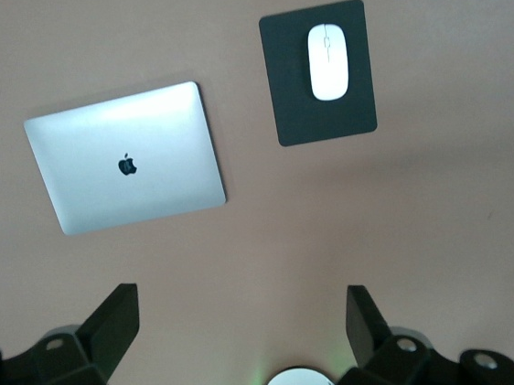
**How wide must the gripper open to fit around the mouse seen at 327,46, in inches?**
Roughly 2.3 in.

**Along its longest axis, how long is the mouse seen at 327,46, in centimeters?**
Approximately 11.6 cm.

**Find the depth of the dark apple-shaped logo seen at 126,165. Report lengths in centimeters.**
It's roughly 60.4 cm from the lens.

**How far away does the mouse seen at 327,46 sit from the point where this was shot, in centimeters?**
Close to 53.8 cm.

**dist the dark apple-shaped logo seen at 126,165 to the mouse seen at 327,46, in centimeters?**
Looks like 38.3 cm.

